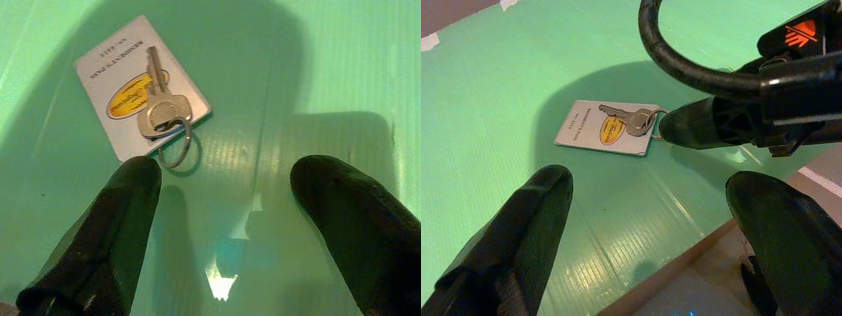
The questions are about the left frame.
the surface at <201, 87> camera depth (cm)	13
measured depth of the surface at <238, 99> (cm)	12
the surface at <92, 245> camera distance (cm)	6
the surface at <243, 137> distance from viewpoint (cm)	12
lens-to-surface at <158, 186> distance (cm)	10
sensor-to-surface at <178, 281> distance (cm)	11
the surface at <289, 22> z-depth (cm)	13
